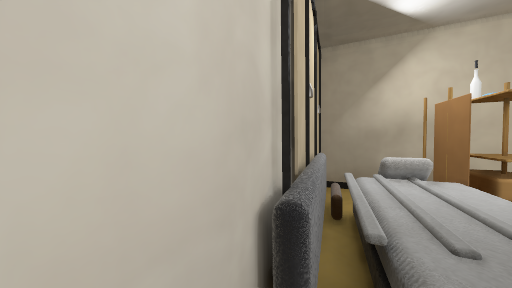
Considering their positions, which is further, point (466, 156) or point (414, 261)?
point (466, 156)

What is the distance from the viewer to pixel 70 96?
184 millimetres

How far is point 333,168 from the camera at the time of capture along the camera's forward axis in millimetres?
3328

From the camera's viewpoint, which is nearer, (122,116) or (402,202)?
(122,116)

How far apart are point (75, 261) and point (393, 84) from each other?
3807 mm

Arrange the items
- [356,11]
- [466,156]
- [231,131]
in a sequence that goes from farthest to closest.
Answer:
[356,11] → [466,156] → [231,131]

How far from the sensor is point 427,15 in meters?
2.45

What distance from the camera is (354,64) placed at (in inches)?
123.47

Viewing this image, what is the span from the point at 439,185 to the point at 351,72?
7.150 feet

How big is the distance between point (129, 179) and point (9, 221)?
9.7 centimetres

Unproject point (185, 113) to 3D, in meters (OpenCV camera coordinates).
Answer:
(-0.127, -0.055, 0.329)

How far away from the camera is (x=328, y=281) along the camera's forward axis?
3.897 feet

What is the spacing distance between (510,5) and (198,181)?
422.2 cm

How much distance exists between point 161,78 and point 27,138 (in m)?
0.17

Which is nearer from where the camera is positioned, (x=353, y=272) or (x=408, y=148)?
(x=353, y=272)

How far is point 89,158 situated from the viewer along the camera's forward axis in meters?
0.20

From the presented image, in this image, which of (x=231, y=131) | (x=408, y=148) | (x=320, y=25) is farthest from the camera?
(x=408, y=148)

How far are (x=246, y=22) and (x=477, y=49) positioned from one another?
3830 millimetres

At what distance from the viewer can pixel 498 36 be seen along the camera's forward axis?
247.2 centimetres

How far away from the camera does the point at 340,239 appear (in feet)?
5.48

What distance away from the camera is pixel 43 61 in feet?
0.55

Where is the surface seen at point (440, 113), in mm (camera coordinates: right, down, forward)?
(2129, -352, 2104)

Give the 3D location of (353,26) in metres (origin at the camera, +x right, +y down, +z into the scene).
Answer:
(1.429, -1.723, 2.673)
